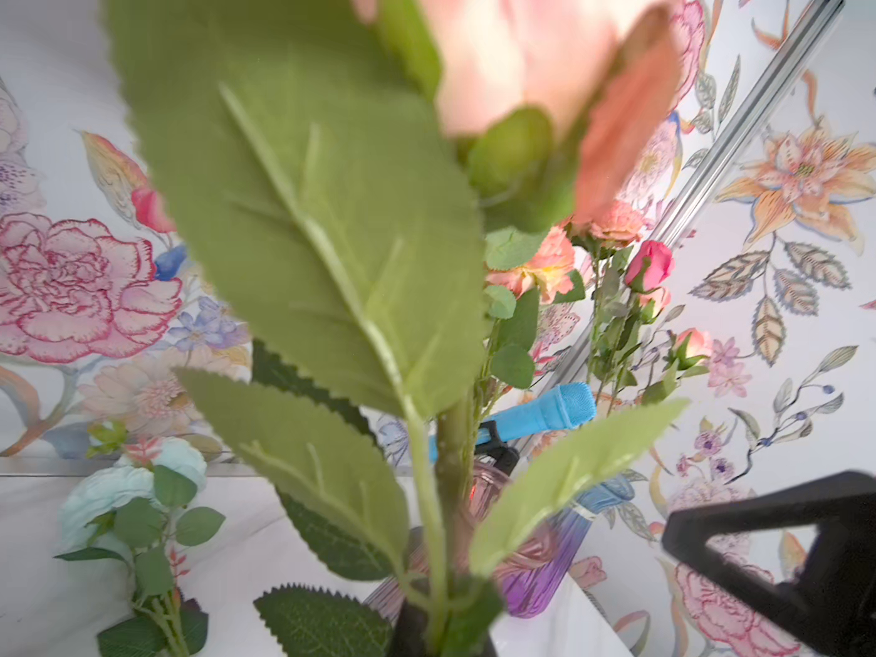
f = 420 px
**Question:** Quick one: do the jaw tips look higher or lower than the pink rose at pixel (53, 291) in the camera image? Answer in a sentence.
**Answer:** The jaw tips are lower in the camera image.

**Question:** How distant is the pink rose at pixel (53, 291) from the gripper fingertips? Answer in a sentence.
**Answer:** The Euclidean distance from the gripper fingertips to the pink rose at pixel (53, 291) is 0.420 m.

